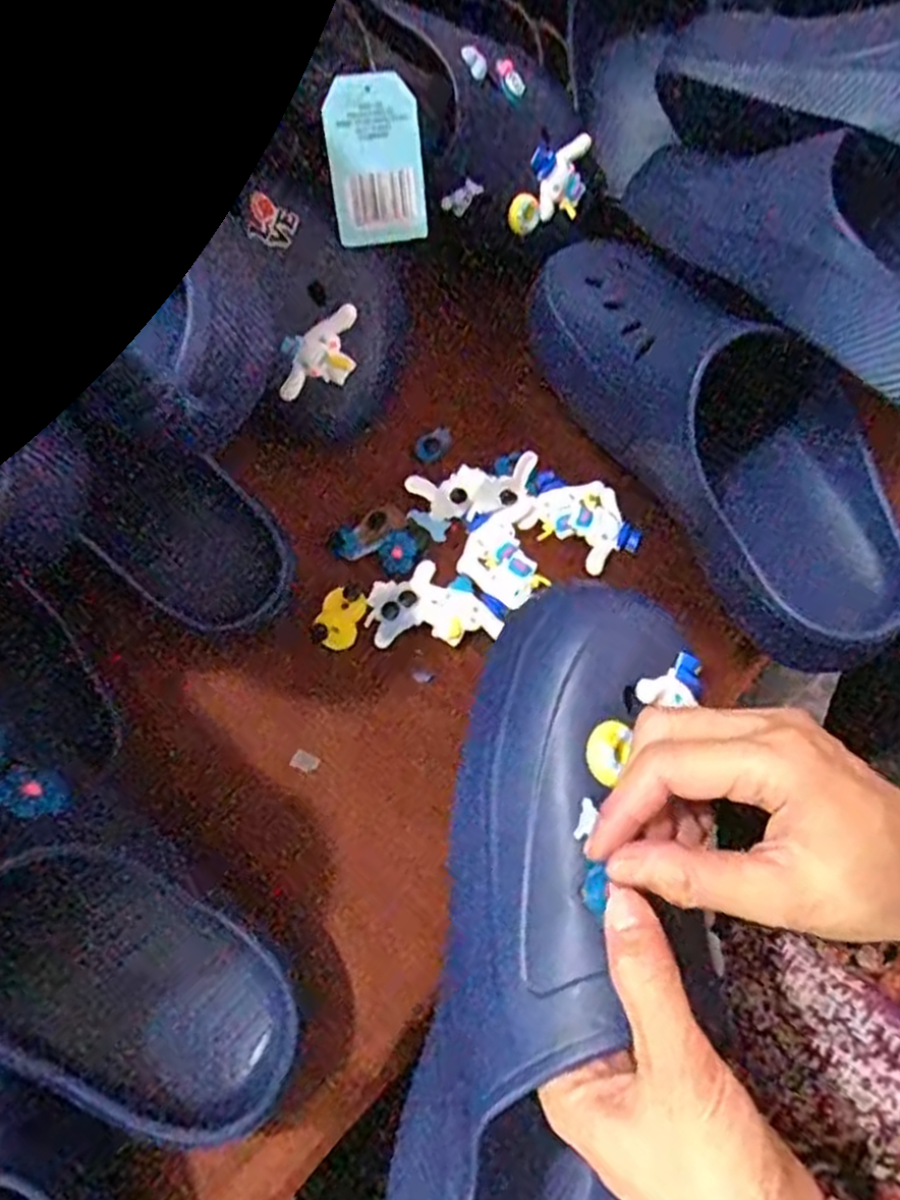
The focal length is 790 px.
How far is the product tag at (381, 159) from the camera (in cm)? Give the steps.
Endpoints: (363, 72), (383, 245)
True size ≈ 9.4 cm
Size in the image = √((383 - 363)² + (245 - 72)²) = 174 px
Depth = focal length × true size / size in the image = 790 × 9.4 / 174 = 42.7 cm
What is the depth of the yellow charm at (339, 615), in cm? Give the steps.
Endpoints: (352, 585), (327, 650)
True size ≈ 3.9 cm
Size in the image = √((352 - 327)² + (650 - 585)²) = 70 px
Depth = focal length × true size / size in the image = 790 × 3.9 / 70 = 44.0 cm
